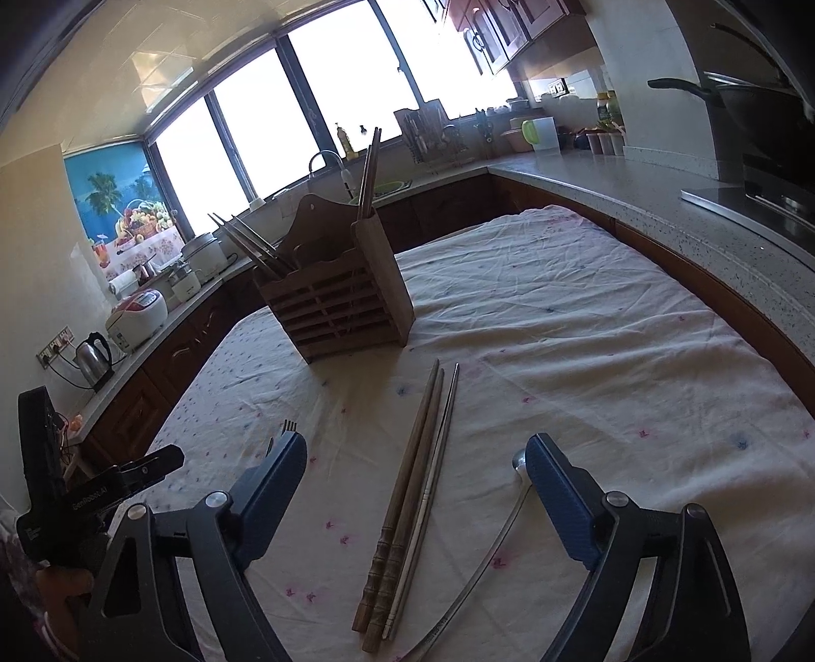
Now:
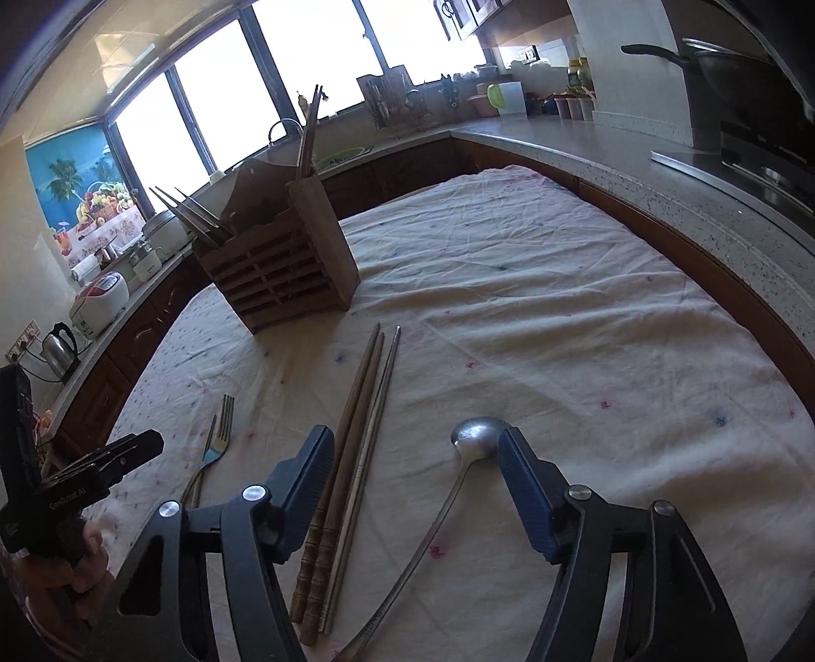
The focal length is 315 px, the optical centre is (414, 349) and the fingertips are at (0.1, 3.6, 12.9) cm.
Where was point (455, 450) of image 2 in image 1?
[516, 475]
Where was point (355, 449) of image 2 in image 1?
[422, 474]
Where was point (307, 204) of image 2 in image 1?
[370, 244]
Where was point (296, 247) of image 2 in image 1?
[359, 285]
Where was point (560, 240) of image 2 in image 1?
[601, 282]
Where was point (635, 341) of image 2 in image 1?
[669, 377]
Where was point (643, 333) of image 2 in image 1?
[676, 369]
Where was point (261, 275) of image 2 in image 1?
[322, 308]
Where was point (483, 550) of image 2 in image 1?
[540, 560]
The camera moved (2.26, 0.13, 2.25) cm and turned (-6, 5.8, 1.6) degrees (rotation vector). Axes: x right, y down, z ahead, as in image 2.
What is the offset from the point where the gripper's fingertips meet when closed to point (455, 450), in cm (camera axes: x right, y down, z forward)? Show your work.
Match in image 1: (516, 475)
Lens distortion: too large to triangulate
Estimated depth ≈ 16.4 cm
Right of the camera ≈ 2.3 cm
Down from the camera ≈ 5.5 cm
Offset = (right, down, depth) - fingertips = (2.3, 5.5, 16.4) - (0.1, 3.6, 12.9) = (2.2, 1.9, 3.5) cm
Between the fingers? no
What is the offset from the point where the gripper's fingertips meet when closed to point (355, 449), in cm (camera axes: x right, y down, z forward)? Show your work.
Match in image 1: (422, 474)
Lens distortion: too large to triangulate
Estimated depth ≈ 18.3 cm
Right of the camera ≈ -3.6 cm
Down from the camera ≈ 6.1 cm
Offset = (right, down, depth) - fingertips = (-3.6, 6.1, 18.3) - (0.1, 3.6, 12.9) = (-3.7, 2.5, 5.4) cm
Between the fingers? no
